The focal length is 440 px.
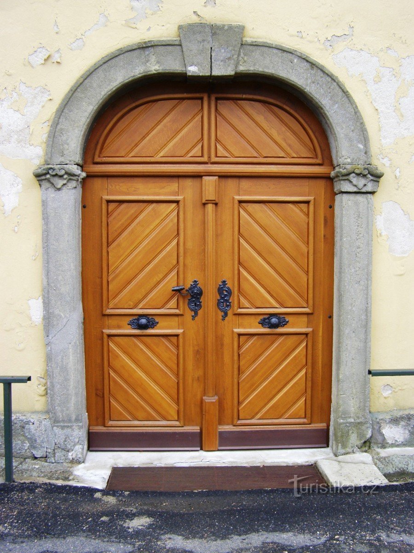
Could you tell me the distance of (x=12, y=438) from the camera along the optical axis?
3344 mm

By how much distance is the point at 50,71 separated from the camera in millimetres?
3416

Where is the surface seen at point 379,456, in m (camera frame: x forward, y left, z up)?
(3.54, -1.37, -1.43)

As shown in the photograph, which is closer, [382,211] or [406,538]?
[406,538]

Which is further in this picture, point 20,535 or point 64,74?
point 64,74

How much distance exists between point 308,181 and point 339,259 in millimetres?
707

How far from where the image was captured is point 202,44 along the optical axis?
344cm

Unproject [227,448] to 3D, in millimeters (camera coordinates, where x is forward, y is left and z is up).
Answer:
(3750, -173, -1444)

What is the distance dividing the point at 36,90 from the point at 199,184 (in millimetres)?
1442

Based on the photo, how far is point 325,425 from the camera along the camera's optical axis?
378 centimetres

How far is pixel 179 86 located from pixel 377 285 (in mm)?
2292

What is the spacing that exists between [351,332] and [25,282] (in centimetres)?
262

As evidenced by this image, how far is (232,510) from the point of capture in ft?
9.77

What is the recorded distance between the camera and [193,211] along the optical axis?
3699 millimetres

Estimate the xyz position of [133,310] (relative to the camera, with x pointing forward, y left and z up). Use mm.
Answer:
(3705, 611, -285)

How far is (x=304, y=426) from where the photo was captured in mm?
3781

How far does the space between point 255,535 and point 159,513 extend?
2.15 feet

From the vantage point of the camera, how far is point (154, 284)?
372 centimetres

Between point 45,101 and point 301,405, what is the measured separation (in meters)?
3.22

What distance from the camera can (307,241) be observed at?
12.3ft

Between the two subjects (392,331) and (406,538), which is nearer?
(406,538)
